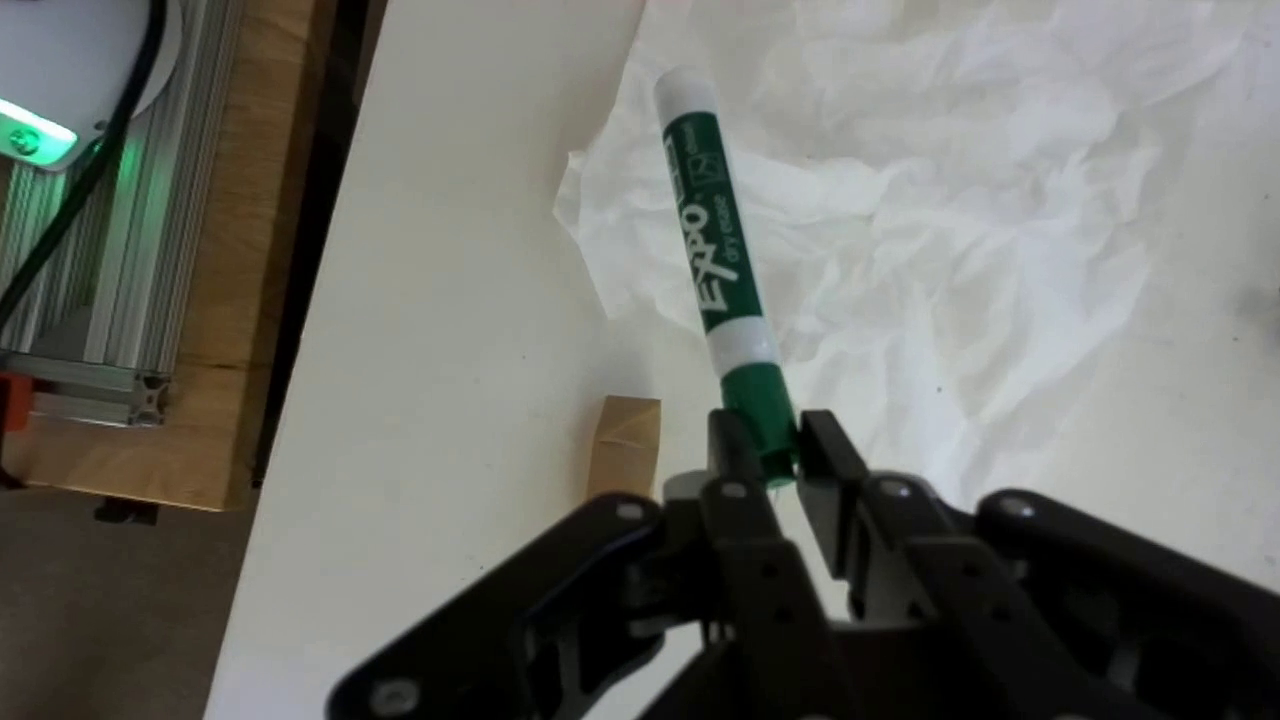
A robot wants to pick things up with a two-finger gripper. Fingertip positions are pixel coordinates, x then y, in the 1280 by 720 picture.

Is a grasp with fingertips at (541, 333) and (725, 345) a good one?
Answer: No

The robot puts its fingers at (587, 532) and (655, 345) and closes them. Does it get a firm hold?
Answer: Yes

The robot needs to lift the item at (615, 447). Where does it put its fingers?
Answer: [[565, 434], [690, 444]]

